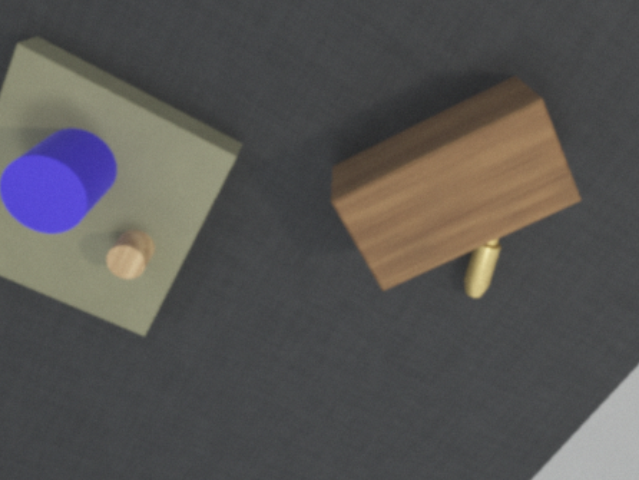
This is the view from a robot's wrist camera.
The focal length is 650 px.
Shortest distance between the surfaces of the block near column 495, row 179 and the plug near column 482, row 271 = 1 centimetre
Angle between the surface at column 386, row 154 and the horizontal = 90°
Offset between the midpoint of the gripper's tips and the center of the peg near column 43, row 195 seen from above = 14 centimetres
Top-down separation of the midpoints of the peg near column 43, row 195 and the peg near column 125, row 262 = 5 centimetres
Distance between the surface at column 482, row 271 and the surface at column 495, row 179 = 7 centimetres
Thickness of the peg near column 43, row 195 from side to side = 3 centimetres
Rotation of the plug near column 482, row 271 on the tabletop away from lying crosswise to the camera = 81°
